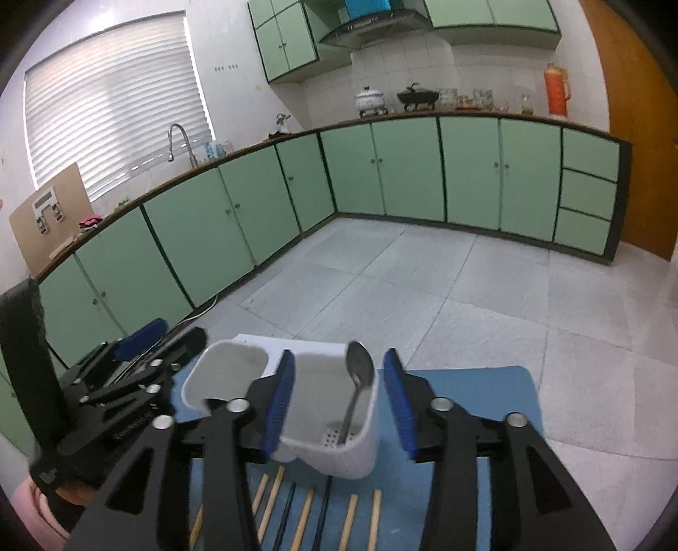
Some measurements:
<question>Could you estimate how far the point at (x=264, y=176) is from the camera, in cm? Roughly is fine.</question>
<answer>around 151 cm</answer>
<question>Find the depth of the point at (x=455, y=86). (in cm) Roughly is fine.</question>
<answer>around 135 cm</answer>
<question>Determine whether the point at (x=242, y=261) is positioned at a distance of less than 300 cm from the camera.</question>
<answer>yes</answer>
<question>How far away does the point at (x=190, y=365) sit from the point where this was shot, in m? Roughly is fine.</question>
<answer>around 0.37 m</answer>
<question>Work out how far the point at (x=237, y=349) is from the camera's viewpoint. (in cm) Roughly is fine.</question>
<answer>around 21 cm</answer>
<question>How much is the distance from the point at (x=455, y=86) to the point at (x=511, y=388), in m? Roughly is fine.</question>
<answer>around 2.07 m</answer>
